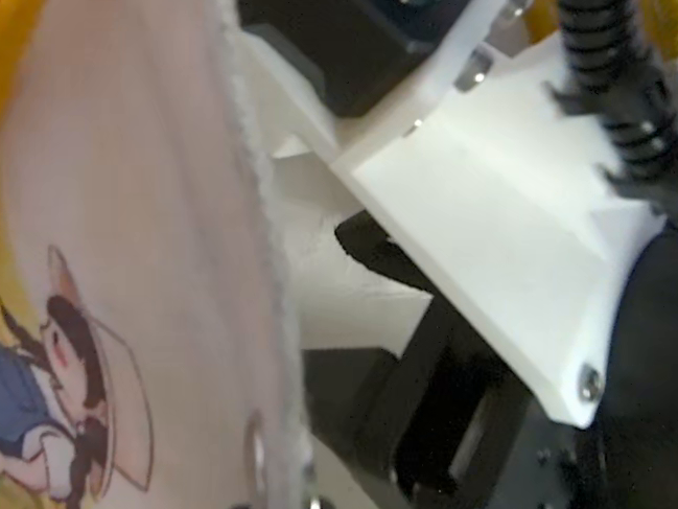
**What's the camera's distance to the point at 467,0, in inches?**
4.6in

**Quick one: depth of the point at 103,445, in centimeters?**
13.0cm

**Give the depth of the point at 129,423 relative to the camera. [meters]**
0.122m

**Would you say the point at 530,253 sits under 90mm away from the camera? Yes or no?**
no

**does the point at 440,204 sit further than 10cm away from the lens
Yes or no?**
yes

